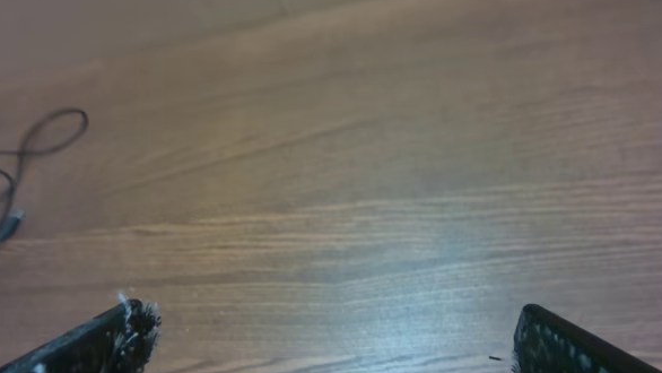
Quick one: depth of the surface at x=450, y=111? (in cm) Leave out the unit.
45.6

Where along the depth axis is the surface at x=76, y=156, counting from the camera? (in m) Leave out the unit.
0.592

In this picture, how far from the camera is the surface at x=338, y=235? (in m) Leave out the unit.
0.413

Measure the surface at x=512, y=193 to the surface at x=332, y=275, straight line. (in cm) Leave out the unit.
21.1

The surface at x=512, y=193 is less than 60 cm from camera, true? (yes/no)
yes

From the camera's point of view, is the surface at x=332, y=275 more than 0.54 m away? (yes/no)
no

